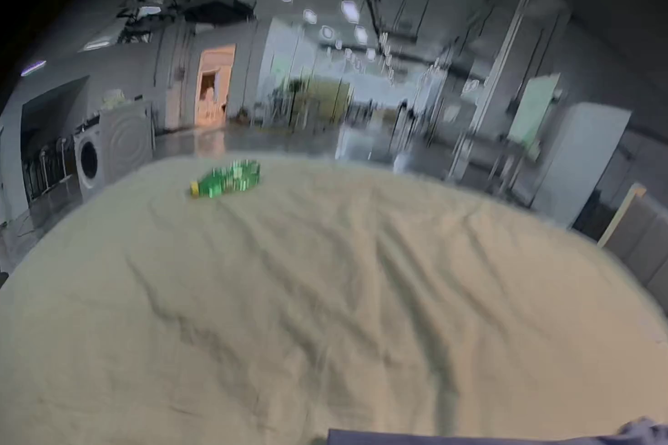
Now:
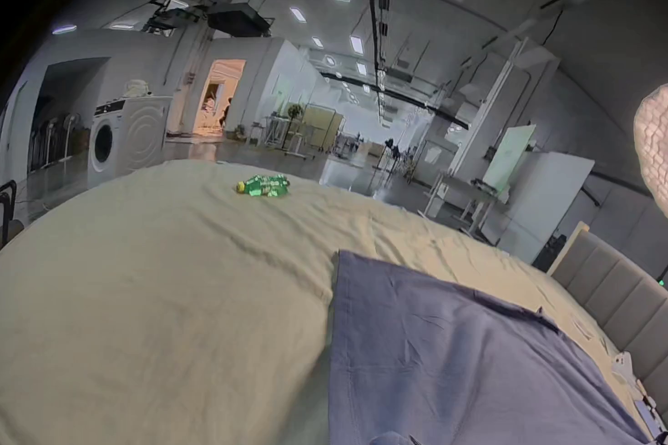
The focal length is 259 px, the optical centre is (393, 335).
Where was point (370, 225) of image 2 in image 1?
[372, 210]
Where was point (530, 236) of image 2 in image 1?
[568, 194]
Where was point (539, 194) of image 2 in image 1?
[573, 149]
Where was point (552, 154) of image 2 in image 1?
[582, 106]
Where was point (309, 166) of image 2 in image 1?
[321, 138]
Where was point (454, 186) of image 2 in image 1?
[478, 144]
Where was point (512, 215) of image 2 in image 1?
[545, 171]
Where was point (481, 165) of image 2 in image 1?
[505, 120]
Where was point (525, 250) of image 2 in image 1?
[564, 209]
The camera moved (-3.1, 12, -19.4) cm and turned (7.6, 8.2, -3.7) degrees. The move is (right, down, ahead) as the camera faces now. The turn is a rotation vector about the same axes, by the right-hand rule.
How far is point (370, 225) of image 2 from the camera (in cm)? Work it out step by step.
Same point in image 1: (372, 210)
Lens distortion: too large to triangulate
Depth by eye ~ 65.9 cm
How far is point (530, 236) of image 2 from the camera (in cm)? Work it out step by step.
Same point in image 1: (568, 194)
Lens distortion: too large to triangulate
Depth by eye ~ 285.1 cm
